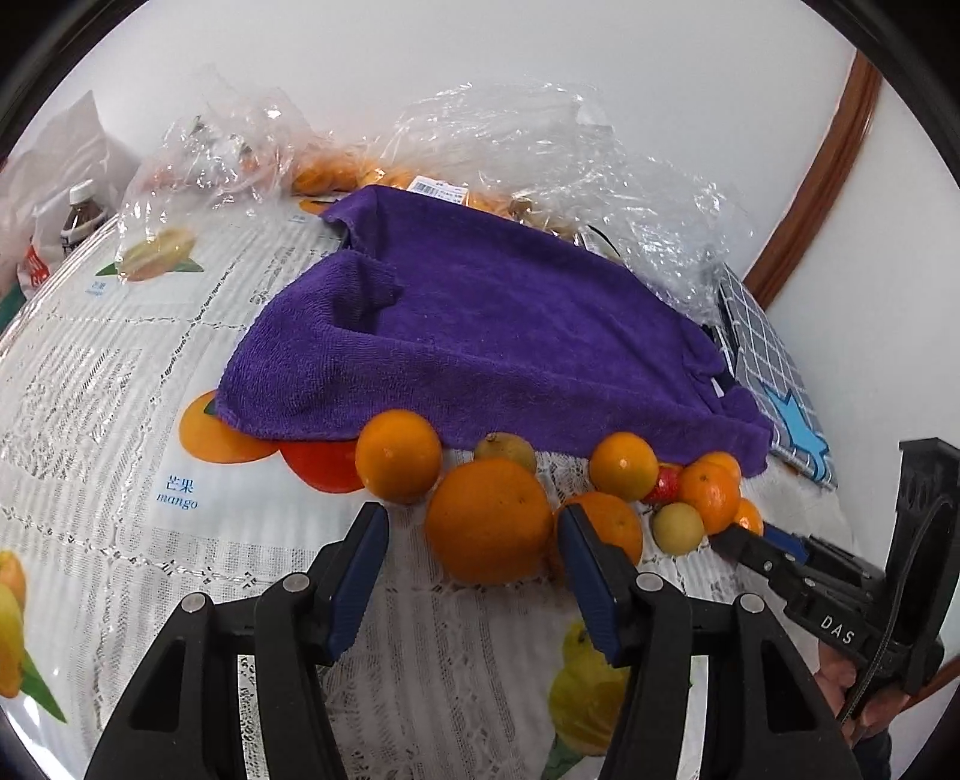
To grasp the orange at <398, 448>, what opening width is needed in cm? I'd put it at 2.9 centimetres.
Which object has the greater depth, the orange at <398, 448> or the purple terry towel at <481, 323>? Probably the purple terry towel.
